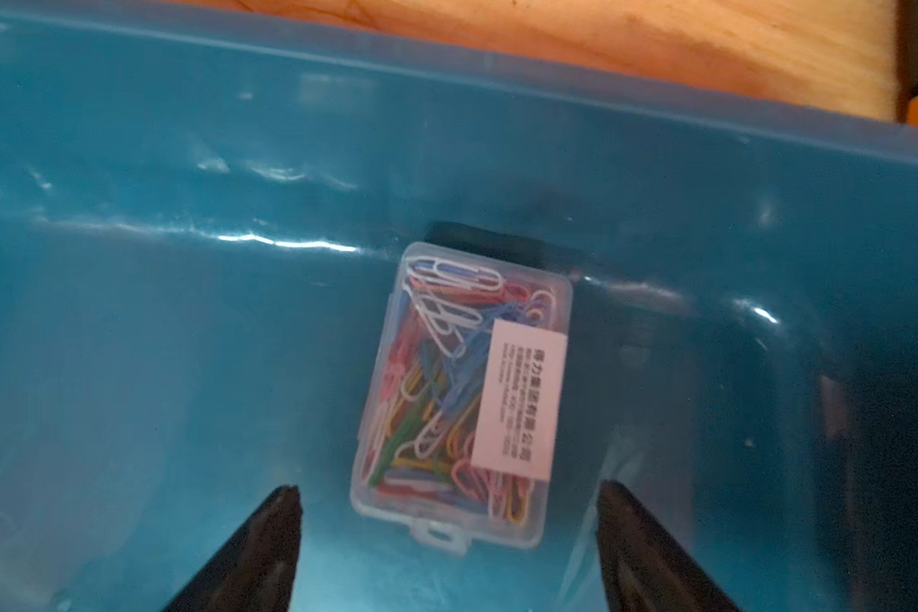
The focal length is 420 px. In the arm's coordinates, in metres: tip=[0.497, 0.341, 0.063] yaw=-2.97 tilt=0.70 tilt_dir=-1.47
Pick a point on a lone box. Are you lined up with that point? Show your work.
Lone box: at (457, 395)
Spot straight below the gripper: (446, 472)
Gap right in the picture ≈ 0.001 m
Gap up in the picture ≈ 0.023 m
Picture right, in the arm's axes = (cos(yaw), sin(yaw)) = (cos(-2.97), sin(-2.97)) = (-0.985, -0.171)
Picture up, in the arm's axes = (-sin(yaw), cos(yaw)) = (0.171, -0.985)
Move = gap right * picture right + gap up * picture up = 0.001 * (-0.985, -0.171) + 0.023 * (0.171, -0.985) = (0.003, -0.023) m
Target = tip + move = (0.497, 0.341) + (0.003, -0.023) = (0.500, 0.318) m
Distance to move = sqrt(0.003^2 + (-0.023)^2) = 0.023 m
Lined up (within 0.02 m)? 0.023 >= 0.02, so no
